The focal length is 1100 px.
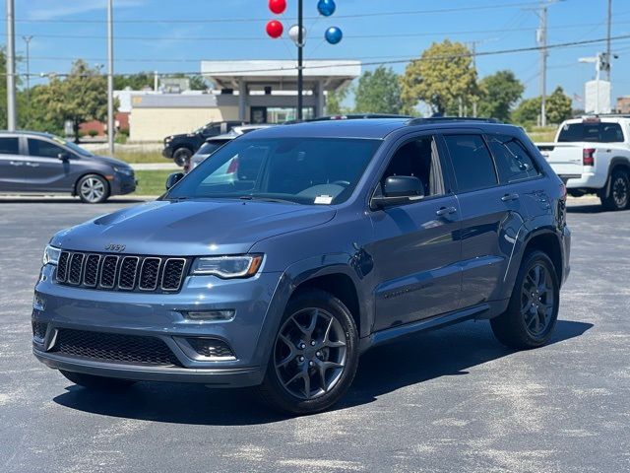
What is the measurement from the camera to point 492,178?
27.5 feet

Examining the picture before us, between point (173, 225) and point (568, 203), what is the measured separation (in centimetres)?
2094

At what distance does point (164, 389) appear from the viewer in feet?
24.0

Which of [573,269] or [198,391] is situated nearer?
[198,391]

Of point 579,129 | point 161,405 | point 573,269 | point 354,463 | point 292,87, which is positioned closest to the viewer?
point 354,463

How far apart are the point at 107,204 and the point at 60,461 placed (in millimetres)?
19935

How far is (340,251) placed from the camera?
6605 mm

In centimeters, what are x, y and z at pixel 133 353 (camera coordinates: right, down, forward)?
(-103, 66, 620)

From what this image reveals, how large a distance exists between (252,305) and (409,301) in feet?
5.10

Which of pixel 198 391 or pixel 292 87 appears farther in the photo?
pixel 292 87

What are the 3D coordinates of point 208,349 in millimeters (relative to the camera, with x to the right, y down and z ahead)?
(-593, 626, 6094)

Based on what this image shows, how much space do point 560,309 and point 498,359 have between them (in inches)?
97.6

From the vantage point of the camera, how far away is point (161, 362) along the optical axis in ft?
20.2

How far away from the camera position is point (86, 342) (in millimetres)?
6348

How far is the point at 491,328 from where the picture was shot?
30.4ft

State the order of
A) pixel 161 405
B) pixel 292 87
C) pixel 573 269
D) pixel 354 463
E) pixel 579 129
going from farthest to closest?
pixel 292 87 > pixel 579 129 > pixel 573 269 > pixel 161 405 > pixel 354 463

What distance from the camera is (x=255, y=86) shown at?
220 ft

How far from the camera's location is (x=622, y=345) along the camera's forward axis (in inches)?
347

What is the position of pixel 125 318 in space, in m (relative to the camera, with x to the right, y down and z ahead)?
(-1.05, 0.45, 6.07)

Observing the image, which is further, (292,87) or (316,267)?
(292,87)

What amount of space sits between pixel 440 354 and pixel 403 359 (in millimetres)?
365

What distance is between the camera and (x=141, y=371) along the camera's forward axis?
242 inches

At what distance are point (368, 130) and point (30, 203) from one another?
1890 centimetres
